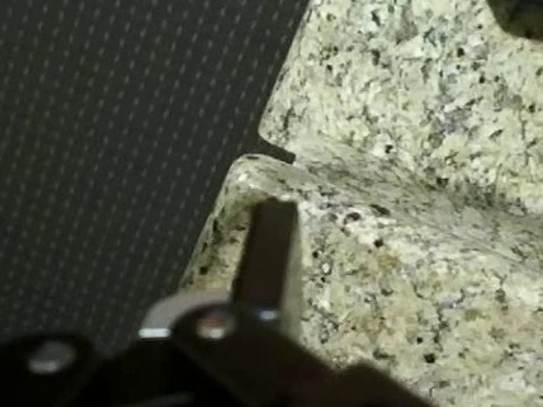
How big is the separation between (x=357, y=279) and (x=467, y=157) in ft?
0.435

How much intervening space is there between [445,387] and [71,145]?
1.174 metres

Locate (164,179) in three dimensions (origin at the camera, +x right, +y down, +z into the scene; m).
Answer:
(-0.174, -0.041, 1.575)

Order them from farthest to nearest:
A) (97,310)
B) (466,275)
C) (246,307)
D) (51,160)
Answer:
(97,310), (51,160), (466,275), (246,307)

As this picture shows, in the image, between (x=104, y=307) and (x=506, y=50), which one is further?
(x=104, y=307)

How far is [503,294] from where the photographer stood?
471mm

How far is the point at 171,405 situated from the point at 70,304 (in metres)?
1.632

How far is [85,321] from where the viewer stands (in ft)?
5.621

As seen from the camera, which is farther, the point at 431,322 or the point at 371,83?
the point at 371,83

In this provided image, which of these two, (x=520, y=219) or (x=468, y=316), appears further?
(x=520, y=219)

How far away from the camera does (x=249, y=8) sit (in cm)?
143.1

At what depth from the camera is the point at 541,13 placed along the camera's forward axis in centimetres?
52.2

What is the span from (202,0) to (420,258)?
1043 millimetres

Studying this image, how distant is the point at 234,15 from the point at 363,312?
40.16 inches

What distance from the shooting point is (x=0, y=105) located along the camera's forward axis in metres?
1.569

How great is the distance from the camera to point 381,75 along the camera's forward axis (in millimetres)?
555

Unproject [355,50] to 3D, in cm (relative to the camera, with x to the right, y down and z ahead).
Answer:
(5.1, -9.2, 55.1)

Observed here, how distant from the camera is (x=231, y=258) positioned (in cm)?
48.5

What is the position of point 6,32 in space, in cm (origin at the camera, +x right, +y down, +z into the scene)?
(-41.3, -27.2, 151.5)

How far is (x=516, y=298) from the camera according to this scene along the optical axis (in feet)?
1.544

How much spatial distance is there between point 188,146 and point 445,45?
103.2 centimetres

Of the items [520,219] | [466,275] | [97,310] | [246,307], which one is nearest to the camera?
[246,307]

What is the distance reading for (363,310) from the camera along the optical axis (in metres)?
0.487
